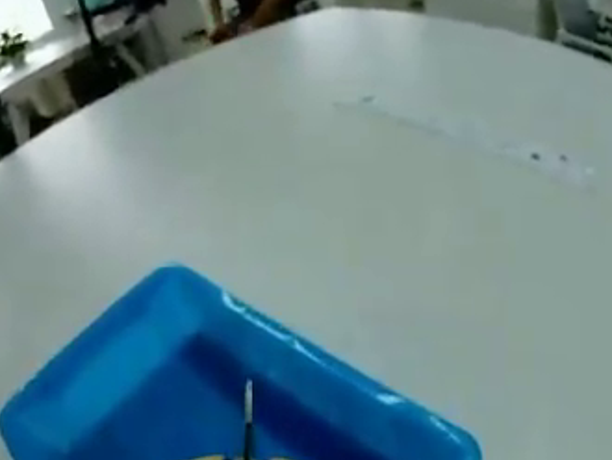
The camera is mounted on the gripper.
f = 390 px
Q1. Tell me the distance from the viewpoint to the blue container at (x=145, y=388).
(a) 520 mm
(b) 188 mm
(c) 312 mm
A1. b

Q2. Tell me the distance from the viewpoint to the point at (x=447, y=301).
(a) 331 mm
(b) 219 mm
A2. b

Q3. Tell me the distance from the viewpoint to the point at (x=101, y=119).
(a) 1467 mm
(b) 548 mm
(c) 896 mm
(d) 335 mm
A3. b

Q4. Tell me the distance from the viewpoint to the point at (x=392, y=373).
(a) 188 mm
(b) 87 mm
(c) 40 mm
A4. a

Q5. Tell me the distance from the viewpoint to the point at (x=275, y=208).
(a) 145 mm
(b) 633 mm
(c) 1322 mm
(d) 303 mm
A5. d

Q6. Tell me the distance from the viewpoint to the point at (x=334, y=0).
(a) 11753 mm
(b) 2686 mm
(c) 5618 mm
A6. b

